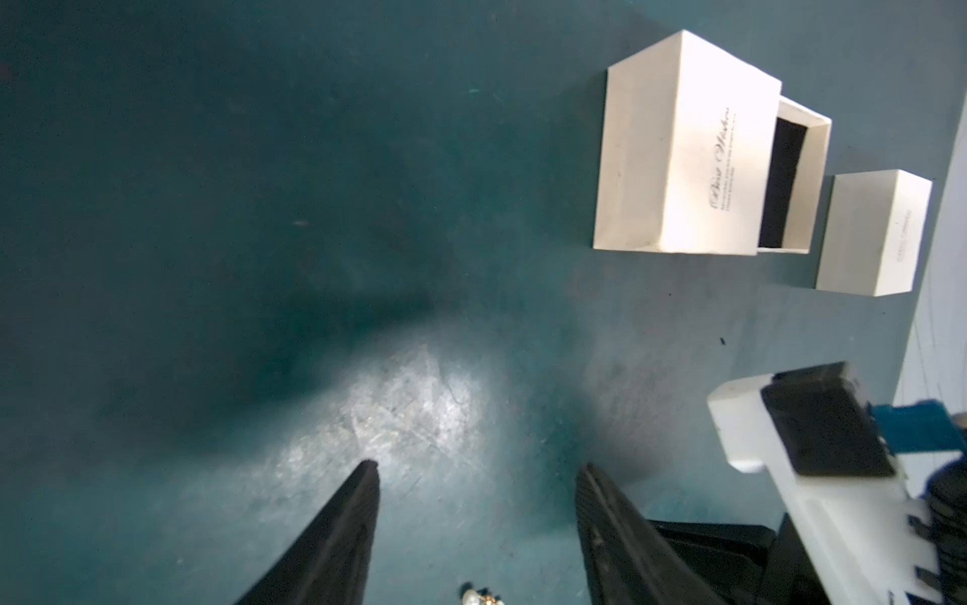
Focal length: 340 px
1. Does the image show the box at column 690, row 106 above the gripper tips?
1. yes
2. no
1.
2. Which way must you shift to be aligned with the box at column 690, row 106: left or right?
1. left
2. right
2.
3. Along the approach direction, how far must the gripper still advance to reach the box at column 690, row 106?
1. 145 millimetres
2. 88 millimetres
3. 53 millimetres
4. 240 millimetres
2.
